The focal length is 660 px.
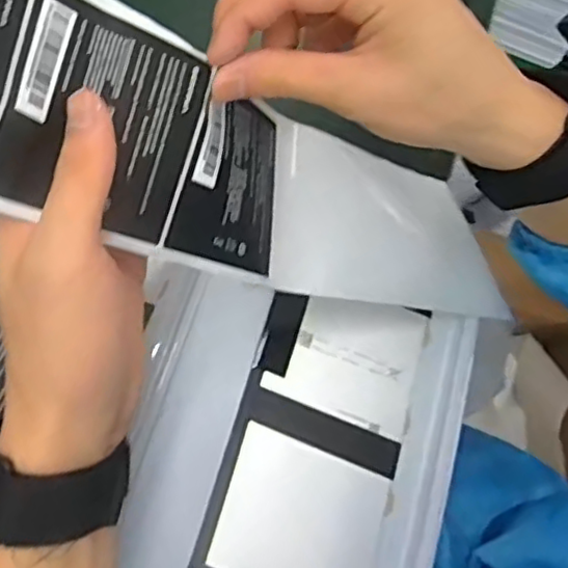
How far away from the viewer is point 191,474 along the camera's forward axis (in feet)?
1.271

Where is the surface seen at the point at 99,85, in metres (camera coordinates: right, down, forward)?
(-0.070, -0.074, 0.234)

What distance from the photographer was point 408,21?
24.5cm

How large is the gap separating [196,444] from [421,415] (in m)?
0.128

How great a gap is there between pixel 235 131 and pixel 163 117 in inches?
1.90

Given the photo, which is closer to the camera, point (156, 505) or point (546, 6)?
point (156, 505)

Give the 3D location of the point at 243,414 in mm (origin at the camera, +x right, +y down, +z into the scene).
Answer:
(-25, 71, 397)

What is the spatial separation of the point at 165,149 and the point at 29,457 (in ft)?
0.393

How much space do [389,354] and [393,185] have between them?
99mm

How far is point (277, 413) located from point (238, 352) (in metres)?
0.040

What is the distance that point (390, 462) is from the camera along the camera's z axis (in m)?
0.405

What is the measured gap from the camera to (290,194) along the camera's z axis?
13.75 inches

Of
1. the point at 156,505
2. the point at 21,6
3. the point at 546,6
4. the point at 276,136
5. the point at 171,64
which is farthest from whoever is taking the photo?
the point at 546,6

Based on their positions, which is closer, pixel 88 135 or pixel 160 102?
pixel 88 135

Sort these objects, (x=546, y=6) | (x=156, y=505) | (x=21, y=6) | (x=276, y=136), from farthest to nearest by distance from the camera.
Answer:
(x=546, y=6)
(x=156, y=505)
(x=276, y=136)
(x=21, y=6)

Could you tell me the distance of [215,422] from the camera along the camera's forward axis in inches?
15.70

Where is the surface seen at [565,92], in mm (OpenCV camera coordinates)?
(124, -86, 304)

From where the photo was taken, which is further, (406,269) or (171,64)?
(406,269)

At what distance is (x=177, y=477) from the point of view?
0.384 meters

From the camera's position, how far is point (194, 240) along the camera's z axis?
280 mm

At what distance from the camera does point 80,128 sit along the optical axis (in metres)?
0.218

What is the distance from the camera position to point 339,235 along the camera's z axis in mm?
381

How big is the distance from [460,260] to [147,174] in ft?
0.781
